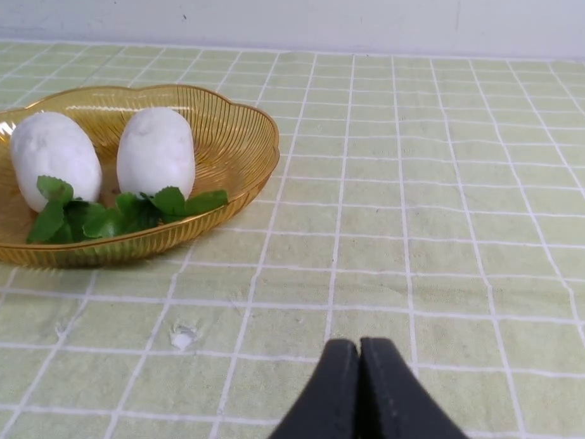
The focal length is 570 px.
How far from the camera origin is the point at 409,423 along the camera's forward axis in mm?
80

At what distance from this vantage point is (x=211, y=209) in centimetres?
36.8

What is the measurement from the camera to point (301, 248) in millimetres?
389

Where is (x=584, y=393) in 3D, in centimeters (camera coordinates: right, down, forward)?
(14.7, 8.8, 27.9)

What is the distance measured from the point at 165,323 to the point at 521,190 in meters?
0.291

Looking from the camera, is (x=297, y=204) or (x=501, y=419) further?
(x=297, y=204)

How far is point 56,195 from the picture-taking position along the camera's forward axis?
1.217ft

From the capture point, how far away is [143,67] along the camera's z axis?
69.4cm

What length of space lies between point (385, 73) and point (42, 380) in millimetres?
502

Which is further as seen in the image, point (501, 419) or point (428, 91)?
point (428, 91)

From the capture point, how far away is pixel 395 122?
55.8cm

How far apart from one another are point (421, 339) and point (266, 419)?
9.7cm

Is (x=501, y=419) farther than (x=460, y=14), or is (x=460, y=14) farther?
(x=460, y=14)

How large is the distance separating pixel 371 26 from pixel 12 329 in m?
0.554

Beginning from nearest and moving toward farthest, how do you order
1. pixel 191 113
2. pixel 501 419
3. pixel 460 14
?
pixel 501 419, pixel 191 113, pixel 460 14

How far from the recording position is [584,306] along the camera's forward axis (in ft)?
1.089

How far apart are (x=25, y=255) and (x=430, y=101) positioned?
418 millimetres

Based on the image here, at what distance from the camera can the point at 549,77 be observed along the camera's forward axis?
25.67 inches

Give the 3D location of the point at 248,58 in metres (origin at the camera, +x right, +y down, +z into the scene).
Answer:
(-0.053, -0.197, 0.717)

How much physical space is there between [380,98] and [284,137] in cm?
13.7

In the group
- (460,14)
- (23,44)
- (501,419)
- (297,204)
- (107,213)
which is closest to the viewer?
(501,419)

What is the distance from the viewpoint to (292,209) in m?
0.432

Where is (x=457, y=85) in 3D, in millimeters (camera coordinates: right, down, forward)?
(184, -149, 634)
